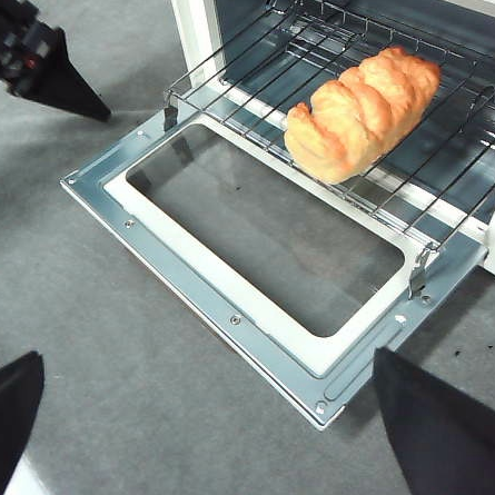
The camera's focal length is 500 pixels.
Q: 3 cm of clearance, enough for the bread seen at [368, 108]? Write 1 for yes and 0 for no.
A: 0
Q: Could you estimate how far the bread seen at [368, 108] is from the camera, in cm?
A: roughly 30.7 cm
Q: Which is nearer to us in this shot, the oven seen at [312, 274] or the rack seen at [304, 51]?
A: the oven
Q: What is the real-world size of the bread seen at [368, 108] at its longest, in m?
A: roughly 0.103 m
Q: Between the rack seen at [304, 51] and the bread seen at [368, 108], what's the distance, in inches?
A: roughly 8.7 in
